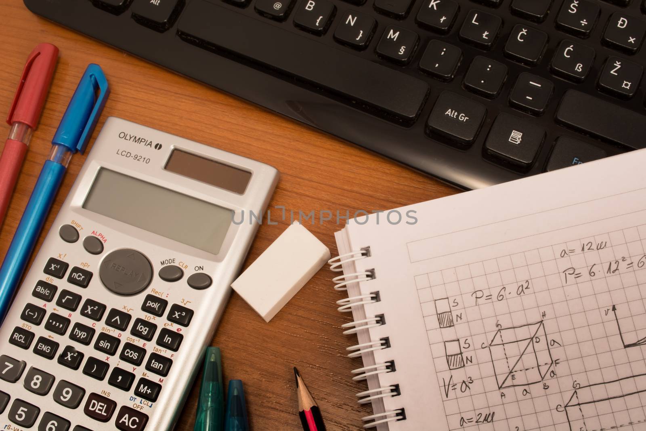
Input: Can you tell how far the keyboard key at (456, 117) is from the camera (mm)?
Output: The camera sees the keyboard key at (456, 117) at a depth of 260 mm.
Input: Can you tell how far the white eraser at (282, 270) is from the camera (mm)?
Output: The camera sees the white eraser at (282, 270) at a depth of 259 mm.
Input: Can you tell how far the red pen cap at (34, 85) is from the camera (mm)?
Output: The camera sees the red pen cap at (34, 85) at a depth of 292 mm.
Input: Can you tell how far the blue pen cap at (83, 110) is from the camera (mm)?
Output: The camera sees the blue pen cap at (83, 110) at a depth of 288 mm.
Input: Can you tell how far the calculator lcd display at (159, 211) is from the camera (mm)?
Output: The camera sees the calculator lcd display at (159, 211) at a depth of 267 mm.
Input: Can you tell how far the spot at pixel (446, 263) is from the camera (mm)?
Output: The camera sees the spot at pixel (446, 263) at a depth of 246 mm.
